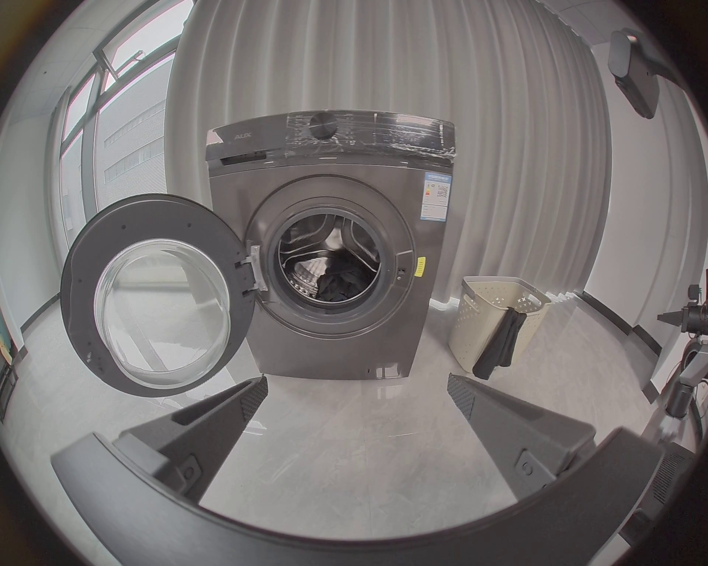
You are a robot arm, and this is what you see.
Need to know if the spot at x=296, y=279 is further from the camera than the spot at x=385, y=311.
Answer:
Yes
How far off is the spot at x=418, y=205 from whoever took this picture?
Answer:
40.9 cm
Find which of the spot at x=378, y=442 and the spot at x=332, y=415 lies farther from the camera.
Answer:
The spot at x=332, y=415
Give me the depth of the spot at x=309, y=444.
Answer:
46.8 cm
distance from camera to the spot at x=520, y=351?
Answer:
66.6 cm
